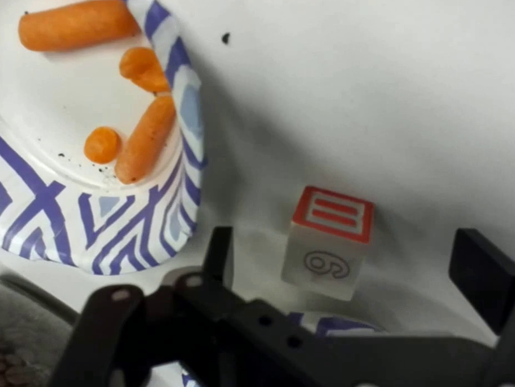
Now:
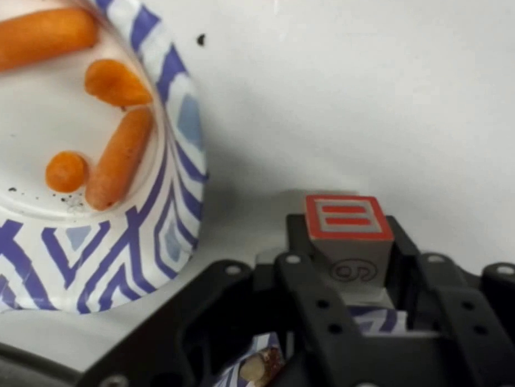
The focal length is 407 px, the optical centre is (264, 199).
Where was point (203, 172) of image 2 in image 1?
[200, 159]
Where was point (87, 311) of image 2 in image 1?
[100, 272]
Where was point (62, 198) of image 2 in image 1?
[99, 169]
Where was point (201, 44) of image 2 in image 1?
[225, 42]
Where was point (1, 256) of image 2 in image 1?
[42, 211]
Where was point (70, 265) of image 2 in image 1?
[94, 229]
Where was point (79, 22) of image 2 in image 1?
[118, 12]
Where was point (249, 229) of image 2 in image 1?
[259, 224]
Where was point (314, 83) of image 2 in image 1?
[330, 89]
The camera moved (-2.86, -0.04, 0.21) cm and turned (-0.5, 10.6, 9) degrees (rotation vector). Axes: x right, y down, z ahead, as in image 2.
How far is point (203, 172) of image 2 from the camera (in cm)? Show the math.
Match in image 1: (200, 159)
Lens distortion: small
Without the rotation = (200, 159) rotated by (0.5, -10.6, -9) degrees = (114, 170)
Disparity in x = 114 - 203 = -89 px
Pixels from centre = 114 - 264 = -150 px
Depth = (focal length * move right - pixels from centre * move ahead) / disparity = (407 * (-2.86) - (-150) * 0.21) / (-89) = (-1164.02 - (-31.5)) / (-89) = -1132.52 / (-89) = 12.7 cm
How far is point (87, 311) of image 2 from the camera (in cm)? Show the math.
Match in image 1: (100, 272)
Lens distortion: small
Without the rotation = (100, 272) rotated by (0.5, -10.6, -9) degrees = (20, 309)
Disparity in x = 20 - 87 = -67 px
Pixels from centre = 20 - 264 = -244 px
Depth = (focal length * move right - pixels from centre * move ahead) / disparity = (407 * (-2.86) - (-244) * 0.21) / (-67) = (-1164.02 - (-51.24)) / (-67) = -1112.78 / (-67) = 16.6 cm
